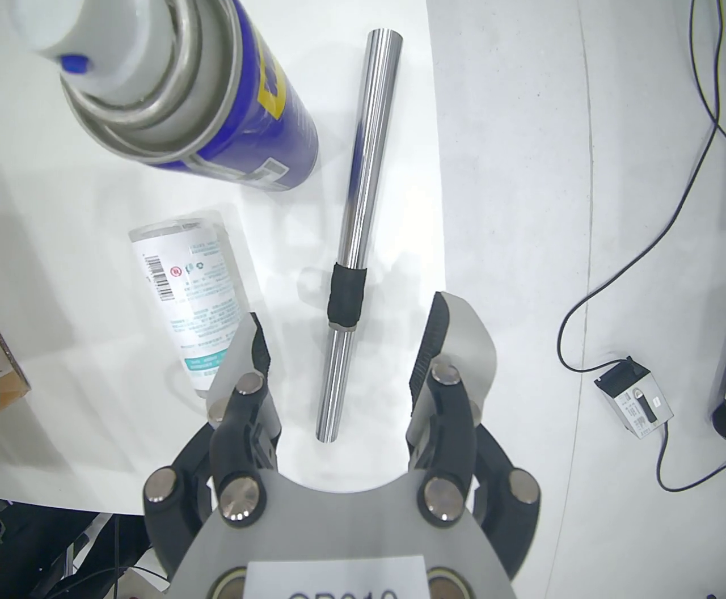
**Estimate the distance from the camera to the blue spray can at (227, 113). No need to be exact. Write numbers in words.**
Six centimetres.

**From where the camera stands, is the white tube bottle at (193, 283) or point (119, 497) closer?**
The white tube bottle at (193, 283).

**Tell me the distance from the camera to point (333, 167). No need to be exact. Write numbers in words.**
Fourteen centimetres.

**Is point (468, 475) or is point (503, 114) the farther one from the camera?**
Point (503, 114).

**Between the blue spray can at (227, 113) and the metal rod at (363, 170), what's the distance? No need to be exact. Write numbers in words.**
Nine centimetres.

